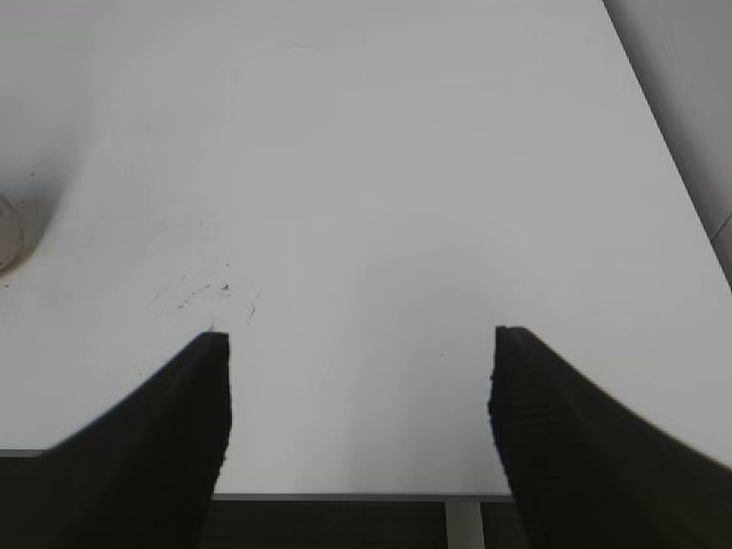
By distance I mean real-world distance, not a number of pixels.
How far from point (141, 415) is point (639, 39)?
0.672 metres

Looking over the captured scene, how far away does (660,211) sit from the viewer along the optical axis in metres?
0.443

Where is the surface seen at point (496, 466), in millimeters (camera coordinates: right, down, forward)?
(75, 124, 330)

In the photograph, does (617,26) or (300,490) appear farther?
(617,26)

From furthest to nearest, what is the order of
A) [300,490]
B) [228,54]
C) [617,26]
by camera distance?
[617,26] → [228,54] → [300,490]

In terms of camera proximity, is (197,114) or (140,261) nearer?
(140,261)

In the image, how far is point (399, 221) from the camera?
44.1 centimetres

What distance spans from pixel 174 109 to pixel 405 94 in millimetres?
217

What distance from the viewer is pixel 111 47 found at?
584 mm

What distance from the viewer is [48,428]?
0.347m

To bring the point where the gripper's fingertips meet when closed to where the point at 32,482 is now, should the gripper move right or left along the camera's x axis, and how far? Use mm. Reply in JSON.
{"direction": "left", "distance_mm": 39}

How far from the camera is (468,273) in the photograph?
41.1 centimetres

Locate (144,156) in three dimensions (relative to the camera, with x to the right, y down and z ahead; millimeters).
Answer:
(-194, -84, 489)

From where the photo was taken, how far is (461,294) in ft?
1.314

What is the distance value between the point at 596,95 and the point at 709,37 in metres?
0.115

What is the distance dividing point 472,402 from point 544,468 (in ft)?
0.888

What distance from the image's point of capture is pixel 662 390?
35.6 centimetres

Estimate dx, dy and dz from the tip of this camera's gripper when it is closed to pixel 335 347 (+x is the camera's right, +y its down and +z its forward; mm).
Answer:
(-21, 38, 257)

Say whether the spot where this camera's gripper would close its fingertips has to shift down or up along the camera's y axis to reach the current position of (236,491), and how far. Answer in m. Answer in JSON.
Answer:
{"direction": "down", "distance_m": 0.111}

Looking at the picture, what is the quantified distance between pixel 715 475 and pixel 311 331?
0.327 meters

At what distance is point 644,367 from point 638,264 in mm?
83

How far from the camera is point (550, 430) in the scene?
8.9 centimetres

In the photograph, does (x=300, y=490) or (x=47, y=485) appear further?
(x=300, y=490)

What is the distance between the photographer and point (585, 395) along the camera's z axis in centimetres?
8.9

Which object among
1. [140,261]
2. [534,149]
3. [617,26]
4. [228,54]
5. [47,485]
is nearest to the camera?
[47,485]

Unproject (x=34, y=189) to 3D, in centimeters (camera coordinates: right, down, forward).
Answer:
(-27.5, -5.3, 46.7)

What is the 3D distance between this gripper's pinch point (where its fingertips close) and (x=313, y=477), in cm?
23.4
